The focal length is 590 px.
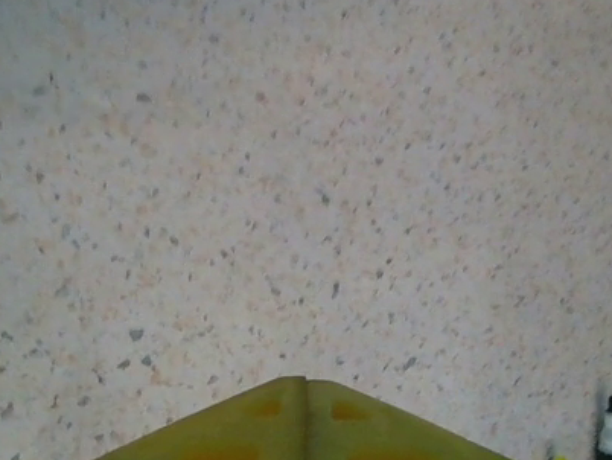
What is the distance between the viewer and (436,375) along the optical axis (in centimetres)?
24.1

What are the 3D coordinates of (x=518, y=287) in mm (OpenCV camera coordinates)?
(95, 25, 267)

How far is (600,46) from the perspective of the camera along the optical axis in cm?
29.6

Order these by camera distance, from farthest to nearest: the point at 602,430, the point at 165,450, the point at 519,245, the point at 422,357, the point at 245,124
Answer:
the point at 602,430 → the point at 519,245 → the point at 422,357 → the point at 245,124 → the point at 165,450

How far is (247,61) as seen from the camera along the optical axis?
19.2cm

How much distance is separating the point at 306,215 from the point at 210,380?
0.063 metres

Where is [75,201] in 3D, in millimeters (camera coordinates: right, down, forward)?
(-65, -8, 165)

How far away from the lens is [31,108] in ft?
0.519

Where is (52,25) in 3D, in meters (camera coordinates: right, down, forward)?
(-0.070, -0.057, 0.160)

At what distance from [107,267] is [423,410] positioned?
0.138 meters

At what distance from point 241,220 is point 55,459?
8.7 centimetres

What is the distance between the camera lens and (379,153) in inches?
8.77

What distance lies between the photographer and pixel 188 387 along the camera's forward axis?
0.608ft

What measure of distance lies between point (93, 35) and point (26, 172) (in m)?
0.043

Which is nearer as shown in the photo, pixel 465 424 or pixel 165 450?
pixel 165 450

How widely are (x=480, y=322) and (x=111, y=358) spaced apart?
6.03 inches

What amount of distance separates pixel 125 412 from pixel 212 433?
11.4 centimetres

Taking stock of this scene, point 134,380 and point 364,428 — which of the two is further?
point 134,380

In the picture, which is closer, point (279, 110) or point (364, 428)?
point (364, 428)

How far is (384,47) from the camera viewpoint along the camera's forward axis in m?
0.222

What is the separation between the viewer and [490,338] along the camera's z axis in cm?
25.8

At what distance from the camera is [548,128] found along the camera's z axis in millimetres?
275

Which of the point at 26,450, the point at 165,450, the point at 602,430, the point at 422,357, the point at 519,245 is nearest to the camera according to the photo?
the point at 165,450
